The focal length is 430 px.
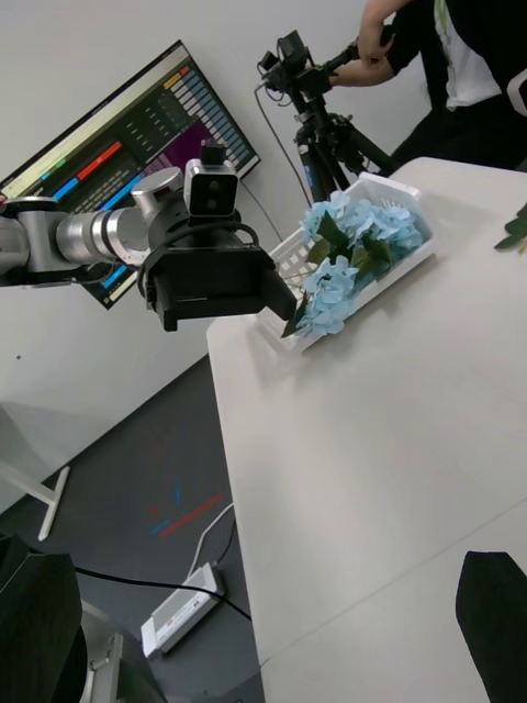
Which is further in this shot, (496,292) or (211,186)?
(496,292)

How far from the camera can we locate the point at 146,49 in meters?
2.018

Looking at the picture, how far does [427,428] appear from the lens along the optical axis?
1.766ft

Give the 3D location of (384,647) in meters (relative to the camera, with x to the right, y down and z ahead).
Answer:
(0.121, 0.280, 0.406)

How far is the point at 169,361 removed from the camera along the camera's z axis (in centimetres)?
284.6

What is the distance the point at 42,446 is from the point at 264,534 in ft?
9.395

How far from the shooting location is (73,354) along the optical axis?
2.659 meters

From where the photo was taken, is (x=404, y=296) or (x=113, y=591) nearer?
(x=404, y=296)

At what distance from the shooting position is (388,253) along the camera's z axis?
29.05 inches

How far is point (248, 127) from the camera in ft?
7.486

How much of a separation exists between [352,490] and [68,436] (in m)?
2.867

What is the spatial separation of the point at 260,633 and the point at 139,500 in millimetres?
1943

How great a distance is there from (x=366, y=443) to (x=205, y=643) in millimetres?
1241

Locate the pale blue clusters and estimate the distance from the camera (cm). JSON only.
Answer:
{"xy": [331, 282], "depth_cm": 72.2}

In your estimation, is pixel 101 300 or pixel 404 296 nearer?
pixel 404 296

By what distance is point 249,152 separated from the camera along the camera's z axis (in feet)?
7.207

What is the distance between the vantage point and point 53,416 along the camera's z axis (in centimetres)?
288.2

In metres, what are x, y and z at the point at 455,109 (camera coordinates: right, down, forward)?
(0.630, -0.779, 1.364)
